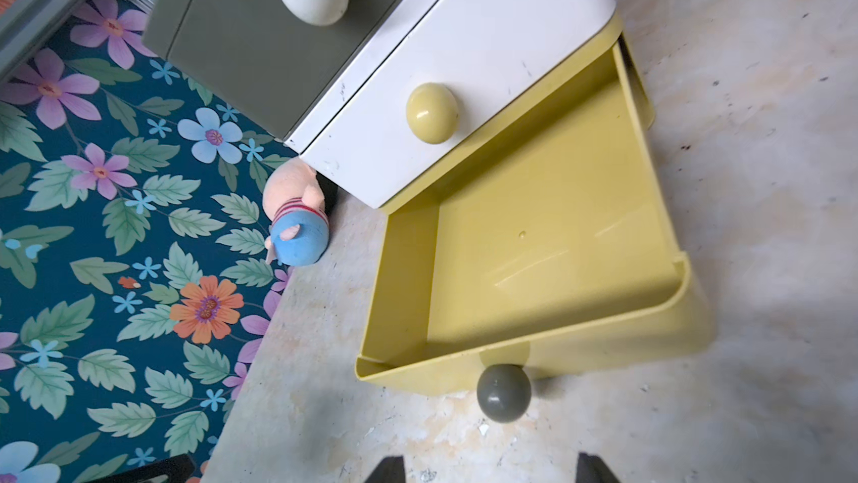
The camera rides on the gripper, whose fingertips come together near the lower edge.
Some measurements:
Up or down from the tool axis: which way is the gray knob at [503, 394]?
down
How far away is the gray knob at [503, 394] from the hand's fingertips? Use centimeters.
7.2 cm
